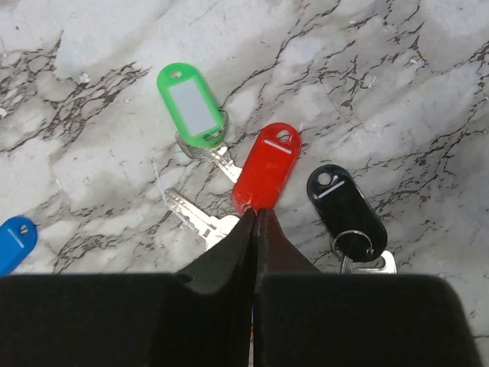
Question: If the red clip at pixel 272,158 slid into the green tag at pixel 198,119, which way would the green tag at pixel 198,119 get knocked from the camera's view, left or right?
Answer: Left

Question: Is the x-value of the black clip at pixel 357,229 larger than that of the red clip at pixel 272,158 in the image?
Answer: Yes

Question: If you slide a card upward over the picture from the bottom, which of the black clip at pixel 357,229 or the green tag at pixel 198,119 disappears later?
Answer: The green tag

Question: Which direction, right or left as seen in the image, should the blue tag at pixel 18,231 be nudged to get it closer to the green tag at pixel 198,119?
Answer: Right

